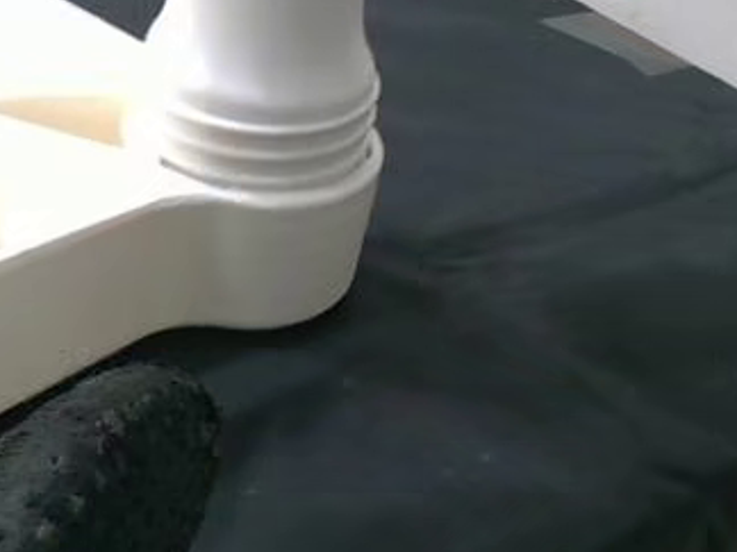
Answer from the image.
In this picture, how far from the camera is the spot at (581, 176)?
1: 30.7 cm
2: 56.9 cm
1: 30.7 cm

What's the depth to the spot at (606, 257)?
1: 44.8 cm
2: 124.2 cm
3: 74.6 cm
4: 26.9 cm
4: 26.9 cm

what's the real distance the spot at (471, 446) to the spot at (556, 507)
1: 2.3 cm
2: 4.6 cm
1: 2.3 cm

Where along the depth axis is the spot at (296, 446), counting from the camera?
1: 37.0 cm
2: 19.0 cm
2: 19.0 cm

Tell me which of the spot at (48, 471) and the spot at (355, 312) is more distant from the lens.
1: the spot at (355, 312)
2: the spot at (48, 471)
1: the spot at (355, 312)

